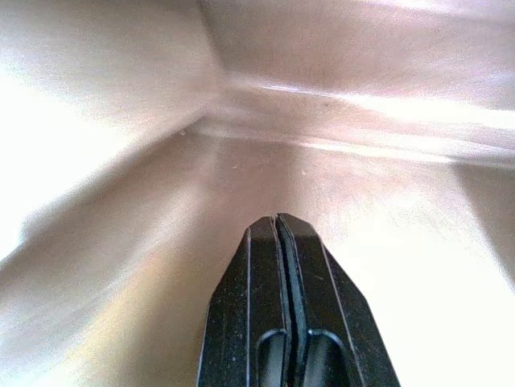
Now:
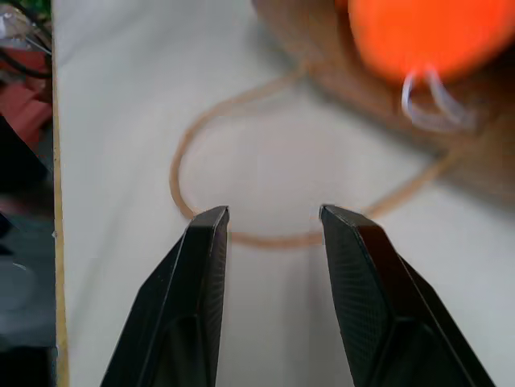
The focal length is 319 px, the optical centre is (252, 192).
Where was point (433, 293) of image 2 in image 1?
on the gripper
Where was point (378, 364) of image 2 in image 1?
on the gripper
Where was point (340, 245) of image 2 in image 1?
on the gripper
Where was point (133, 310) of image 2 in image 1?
on the gripper
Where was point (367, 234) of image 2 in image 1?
on the gripper
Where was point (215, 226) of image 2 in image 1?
on the gripper
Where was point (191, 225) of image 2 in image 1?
on the gripper
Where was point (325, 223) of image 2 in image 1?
on the gripper
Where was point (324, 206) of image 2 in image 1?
on the gripper
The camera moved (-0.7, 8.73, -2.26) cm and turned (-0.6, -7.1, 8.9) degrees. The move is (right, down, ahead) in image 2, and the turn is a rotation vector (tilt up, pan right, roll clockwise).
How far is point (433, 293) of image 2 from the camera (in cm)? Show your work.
Match in image 1: it moves with the camera, so can't triangulate
Estimated depth ≈ 6.2 cm
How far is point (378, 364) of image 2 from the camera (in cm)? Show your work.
Match in image 1: it moves with the camera, so can't triangulate
Estimated depth ≈ 6.2 cm
